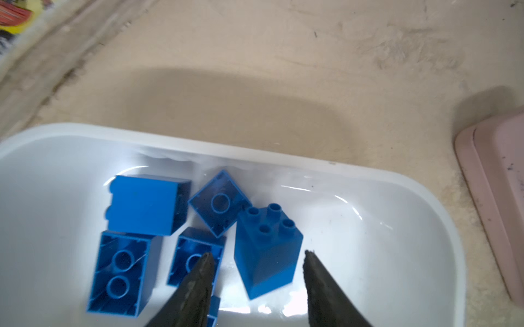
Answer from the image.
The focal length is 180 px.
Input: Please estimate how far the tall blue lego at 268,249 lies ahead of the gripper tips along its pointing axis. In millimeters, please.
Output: Something like 5 millimeters.
